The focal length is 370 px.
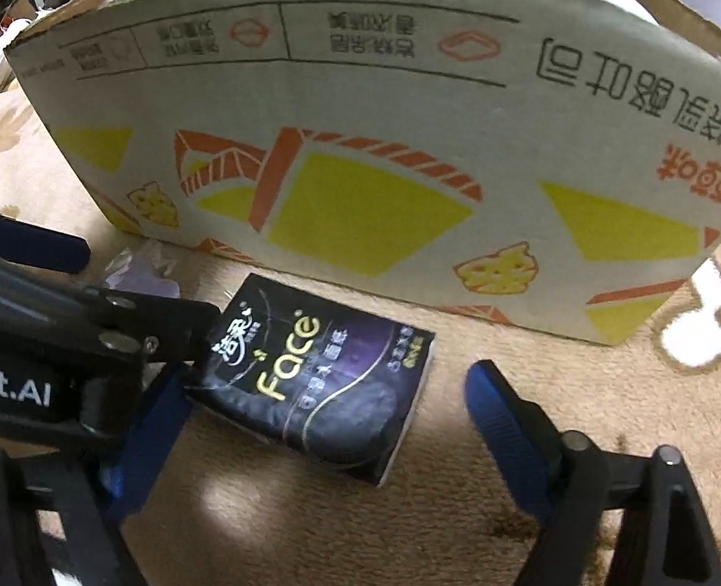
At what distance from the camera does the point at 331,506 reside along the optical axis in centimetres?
10.0

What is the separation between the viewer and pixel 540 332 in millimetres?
123

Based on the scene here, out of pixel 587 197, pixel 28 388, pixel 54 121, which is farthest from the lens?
pixel 54 121

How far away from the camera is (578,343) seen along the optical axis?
12.1 centimetres

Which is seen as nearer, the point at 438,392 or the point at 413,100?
the point at 413,100

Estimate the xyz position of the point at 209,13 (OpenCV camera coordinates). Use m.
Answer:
(-0.028, -0.053, 0.052)

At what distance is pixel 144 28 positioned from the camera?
5.6 centimetres

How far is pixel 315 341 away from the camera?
3.98 inches

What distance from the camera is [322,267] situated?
12.4 cm

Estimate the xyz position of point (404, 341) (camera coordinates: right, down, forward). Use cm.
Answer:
(1.2, 1.3, 10.1)

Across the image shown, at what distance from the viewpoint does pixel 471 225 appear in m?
0.087

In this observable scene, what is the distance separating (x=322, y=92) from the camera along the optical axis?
65 millimetres

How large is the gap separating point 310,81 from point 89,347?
0.064 meters

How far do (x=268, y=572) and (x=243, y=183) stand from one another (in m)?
0.116

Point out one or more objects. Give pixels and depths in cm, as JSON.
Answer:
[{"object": "black tissue pack", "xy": [326, 375], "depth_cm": 9.7}, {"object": "cardboard box", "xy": [393, 132], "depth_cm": 7.0}, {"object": "tan blanket", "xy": [605, 436], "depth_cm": 10.4}]

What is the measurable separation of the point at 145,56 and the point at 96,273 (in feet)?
0.395

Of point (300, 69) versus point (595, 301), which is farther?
point (595, 301)

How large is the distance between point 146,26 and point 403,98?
0.058m
